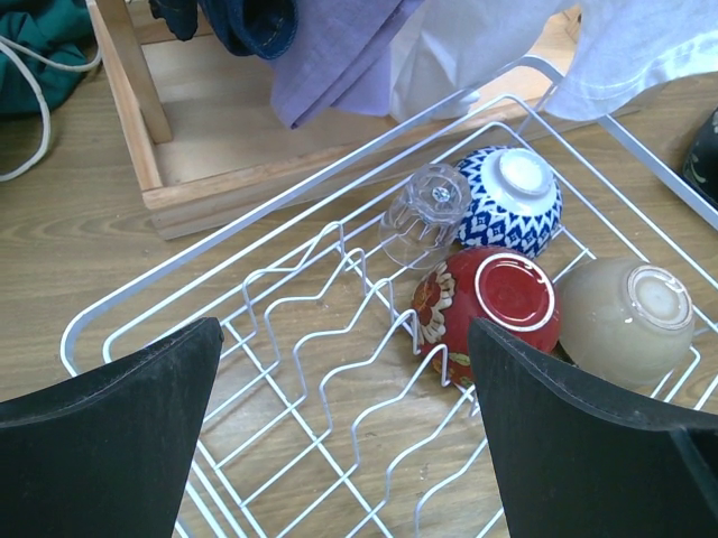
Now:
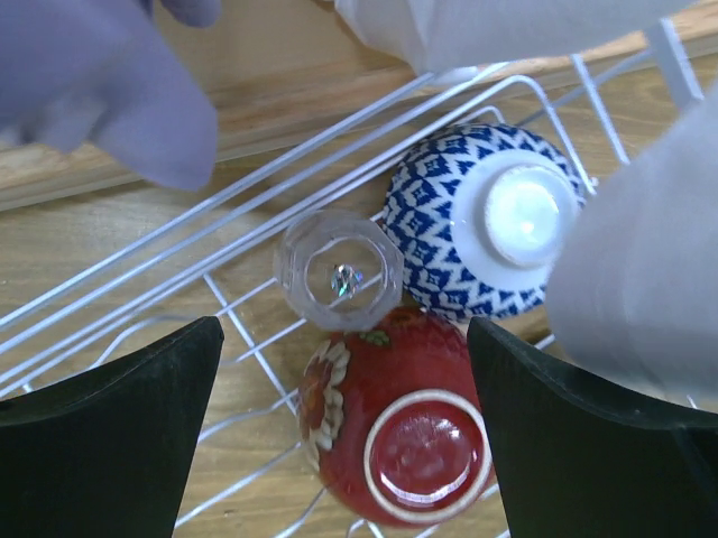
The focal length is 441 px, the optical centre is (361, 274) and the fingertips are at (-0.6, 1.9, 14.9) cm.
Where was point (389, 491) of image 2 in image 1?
[497, 314]
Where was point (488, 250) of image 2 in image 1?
[509, 190]
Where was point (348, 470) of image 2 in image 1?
[467, 308]
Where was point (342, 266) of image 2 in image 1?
[436, 187]
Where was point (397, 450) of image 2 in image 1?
[495, 290]
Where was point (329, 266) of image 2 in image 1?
[429, 187]
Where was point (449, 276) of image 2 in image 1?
[490, 213]
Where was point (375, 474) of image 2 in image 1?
[486, 302]
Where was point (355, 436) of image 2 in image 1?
[466, 285]
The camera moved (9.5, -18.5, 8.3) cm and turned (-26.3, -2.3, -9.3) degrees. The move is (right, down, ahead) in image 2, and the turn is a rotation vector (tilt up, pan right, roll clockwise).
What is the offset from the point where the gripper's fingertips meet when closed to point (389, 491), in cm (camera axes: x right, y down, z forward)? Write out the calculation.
In image 1: (497, 314)
Lens distortion: small
Without the rotation = (497, 314) rotated by (26.3, 2.3, 9.3) degrees = (533, 129)
Disparity in y = 129 - 491 = -362 px
Pixels from centre = 129 - 274 = -145 px
Depth = (focal length * move down - pixels from centre * move ahead) / disparity = (441 * (-18.5) - (-145) * 8.3) / (-362) = (-8158.5 - (-1203.5)) / (-362) = -6955 / (-362) = 19.2 cm
Right of the camera = (x - centre x) * depth / focal length = (389 - 361) * 19.2 / 441 = 1.2 cm
Down from the camera = (y - centre y) * depth / focal length = (491 - 274) * 19.2 / 441 = 9.4 cm
Offset = (right, down, depth) - fingertips = (1.2, 9.4, 19.2) - (-0.6, 1.9, 14.9) = (1.8, 7.5, 4.3) cm
Between the fingers? no
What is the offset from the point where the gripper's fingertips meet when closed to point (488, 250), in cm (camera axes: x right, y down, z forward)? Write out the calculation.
In image 1: (509, 190)
Lens distortion: small
Without the rotation = (509, 190) rotated by (26.3, 2.3, 9.3) degrees = (597, -26)
Disparity in y = -26 - 250 = -276 px
Pixels from centre = -26 - 274 = -300 px
Depth = (focal length * move down - pixels from centre * move ahead) / disparity = (441 * (-18.5) - (-300) * 8.3) / (-276) = (-8158.5 - (-2490)) / (-276) = -5668.5 / (-276) = 20.5 cm
Right of the camera = (x - centre x) * depth / focal length = (488 - 361) * 20.5 / 441 = 5.9 cm
Down from the camera = (y - centre y) * depth / focal length = (250 - 274) * 20.5 / 441 = -1.1 cm
Offset = (right, down, depth) - fingertips = (5.9, -1.1, 20.5) - (-0.6, 1.9, 14.9) = (6.5, -3.0, 5.6) cm
Between the fingers? no
